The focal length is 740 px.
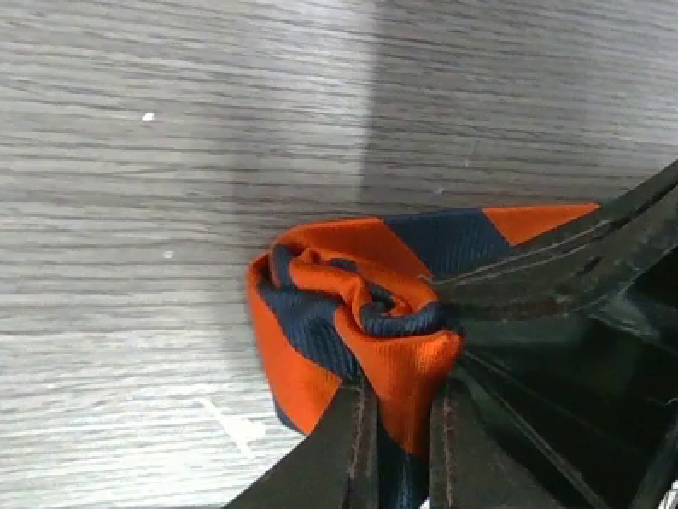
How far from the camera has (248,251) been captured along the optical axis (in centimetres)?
17.1

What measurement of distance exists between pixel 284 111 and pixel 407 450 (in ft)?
0.280

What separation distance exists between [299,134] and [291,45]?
19 mm

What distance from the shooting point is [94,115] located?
5.90 inches

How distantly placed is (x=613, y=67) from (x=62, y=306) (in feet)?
0.458

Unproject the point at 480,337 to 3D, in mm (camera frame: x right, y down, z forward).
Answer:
(27, 15, 135)

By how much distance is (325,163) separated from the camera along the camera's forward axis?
0.168 metres

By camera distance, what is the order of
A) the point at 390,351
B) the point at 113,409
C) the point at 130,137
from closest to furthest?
1. the point at 390,351
2. the point at 130,137
3. the point at 113,409

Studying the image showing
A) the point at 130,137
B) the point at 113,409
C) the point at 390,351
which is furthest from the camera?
the point at 113,409

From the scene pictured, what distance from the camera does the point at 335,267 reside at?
14.7cm

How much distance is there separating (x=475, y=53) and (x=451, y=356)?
0.075 metres

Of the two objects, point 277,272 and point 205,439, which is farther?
point 205,439

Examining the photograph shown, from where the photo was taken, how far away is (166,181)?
15.9cm

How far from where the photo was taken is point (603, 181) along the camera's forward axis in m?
0.192

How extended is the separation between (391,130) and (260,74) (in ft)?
0.105

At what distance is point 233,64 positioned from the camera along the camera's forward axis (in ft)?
0.503

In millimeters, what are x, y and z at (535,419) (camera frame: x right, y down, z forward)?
(37, 31, 133)

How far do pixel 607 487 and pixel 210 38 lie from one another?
11.3 cm

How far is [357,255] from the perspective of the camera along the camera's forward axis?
0.520 feet

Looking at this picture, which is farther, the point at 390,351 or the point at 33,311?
the point at 33,311

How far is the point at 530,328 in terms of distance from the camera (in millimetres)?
125

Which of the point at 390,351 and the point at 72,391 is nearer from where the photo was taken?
the point at 390,351

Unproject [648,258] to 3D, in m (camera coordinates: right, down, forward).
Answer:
(0.039, 0.000, 0.090)
